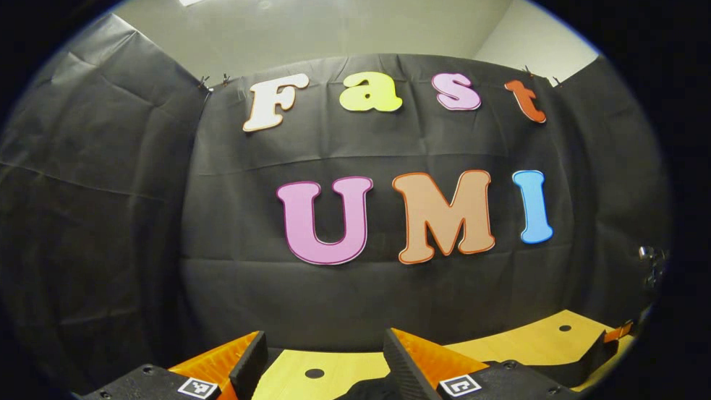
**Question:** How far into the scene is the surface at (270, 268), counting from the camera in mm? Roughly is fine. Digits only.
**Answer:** 635

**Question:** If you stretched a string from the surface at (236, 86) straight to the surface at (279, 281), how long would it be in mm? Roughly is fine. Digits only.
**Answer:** 1035

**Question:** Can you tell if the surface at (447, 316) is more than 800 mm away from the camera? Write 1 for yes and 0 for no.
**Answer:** 0

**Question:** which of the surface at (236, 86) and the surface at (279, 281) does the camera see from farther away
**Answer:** surface at (236, 86)

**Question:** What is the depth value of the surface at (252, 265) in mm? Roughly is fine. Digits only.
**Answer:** 640

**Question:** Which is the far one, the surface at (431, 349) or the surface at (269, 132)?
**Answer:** surface at (269, 132)

